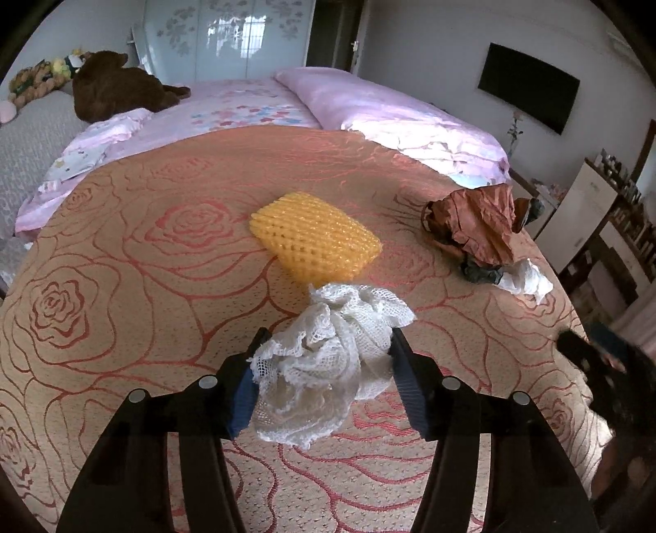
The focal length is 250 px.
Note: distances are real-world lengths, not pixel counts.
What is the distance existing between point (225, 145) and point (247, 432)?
0.321 m

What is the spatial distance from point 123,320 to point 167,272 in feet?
0.144

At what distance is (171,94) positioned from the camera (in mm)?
932

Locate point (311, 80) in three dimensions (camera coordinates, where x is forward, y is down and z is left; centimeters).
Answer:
(93.6, -90.4, 7.8)

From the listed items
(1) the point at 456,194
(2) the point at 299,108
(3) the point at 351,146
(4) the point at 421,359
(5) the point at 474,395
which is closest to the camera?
(5) the point at 474,395

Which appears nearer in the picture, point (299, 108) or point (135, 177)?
point (135, 177)

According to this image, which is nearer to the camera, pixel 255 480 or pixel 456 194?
pixel 255 480

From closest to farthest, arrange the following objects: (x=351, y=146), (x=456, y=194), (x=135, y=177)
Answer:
(x=456, y=194) < (x=135, y=177) < (x=351, y=146)

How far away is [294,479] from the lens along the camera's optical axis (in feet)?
0.274

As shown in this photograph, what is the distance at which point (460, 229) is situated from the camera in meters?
0.164

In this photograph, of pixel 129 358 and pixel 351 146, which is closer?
pixel 129 358

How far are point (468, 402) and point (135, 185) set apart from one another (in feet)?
1.006

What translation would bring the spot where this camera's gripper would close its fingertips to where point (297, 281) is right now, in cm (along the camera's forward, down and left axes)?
(1.9, -3.0, 1.8)

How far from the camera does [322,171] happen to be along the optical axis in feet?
0.842

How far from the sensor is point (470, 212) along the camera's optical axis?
0.166m

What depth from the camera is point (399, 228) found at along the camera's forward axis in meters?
0.209

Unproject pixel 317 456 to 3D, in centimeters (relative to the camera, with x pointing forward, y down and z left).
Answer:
(9.3, 8.3, 0.4)

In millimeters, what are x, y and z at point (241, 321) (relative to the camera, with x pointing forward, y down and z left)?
(130, 26, 47)

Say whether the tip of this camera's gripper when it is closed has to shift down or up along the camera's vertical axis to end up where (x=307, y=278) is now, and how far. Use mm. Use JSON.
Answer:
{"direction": "up", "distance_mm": 32}

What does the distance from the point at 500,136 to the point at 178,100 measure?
238.0 centimetres

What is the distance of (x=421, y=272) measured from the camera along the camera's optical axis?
17.9 centimetres

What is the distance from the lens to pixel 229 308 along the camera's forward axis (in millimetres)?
134

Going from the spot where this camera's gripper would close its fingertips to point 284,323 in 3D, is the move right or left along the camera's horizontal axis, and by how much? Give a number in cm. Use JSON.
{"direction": "left", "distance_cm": 2.3}

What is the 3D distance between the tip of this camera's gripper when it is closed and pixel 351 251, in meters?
0.055

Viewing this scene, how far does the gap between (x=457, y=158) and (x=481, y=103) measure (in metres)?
1.691

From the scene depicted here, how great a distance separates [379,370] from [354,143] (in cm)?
35.7

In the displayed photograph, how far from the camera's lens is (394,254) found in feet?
0.610
